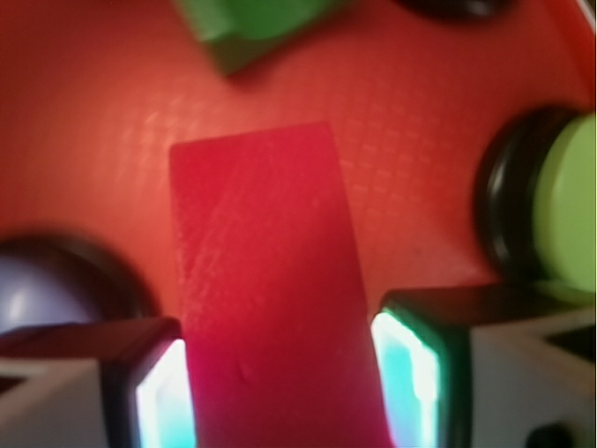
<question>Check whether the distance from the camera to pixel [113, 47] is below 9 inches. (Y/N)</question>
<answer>Y.</answer>
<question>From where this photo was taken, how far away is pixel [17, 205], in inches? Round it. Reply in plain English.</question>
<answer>About 5 inches.</answer>
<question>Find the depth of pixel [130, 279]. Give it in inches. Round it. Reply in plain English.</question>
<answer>That's 5 inches.</answer>
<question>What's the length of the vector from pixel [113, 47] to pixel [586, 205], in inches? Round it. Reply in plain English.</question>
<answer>Straight line: 7 inches.</answer>
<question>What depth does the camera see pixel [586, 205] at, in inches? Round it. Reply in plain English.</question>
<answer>Its depth is about 4 inches.</answer>
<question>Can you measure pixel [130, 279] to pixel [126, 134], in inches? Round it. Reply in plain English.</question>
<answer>It comes to 2 inches.</answer>
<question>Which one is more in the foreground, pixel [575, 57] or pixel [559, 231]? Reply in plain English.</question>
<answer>Pixel [559, 231] is nearer.</answer>
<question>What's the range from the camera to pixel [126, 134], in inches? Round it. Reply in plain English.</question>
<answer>I'd estimate 5 inches.</answer>
